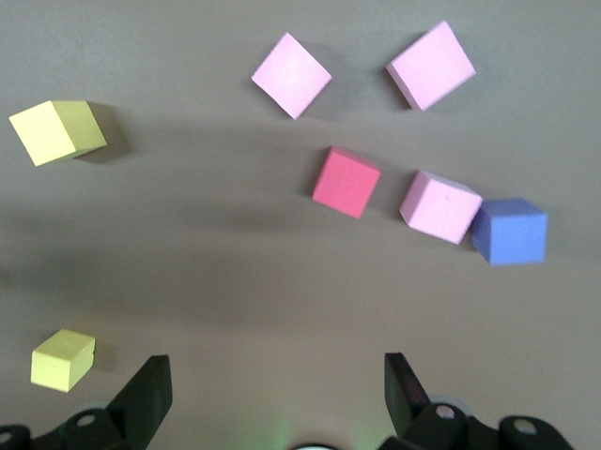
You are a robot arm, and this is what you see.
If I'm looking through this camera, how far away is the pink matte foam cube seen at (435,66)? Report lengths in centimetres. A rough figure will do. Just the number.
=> 36
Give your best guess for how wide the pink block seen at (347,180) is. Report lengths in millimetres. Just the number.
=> 62
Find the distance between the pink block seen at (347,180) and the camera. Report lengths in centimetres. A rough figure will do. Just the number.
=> 41
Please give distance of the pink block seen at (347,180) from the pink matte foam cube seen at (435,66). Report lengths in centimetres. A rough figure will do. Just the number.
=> 15
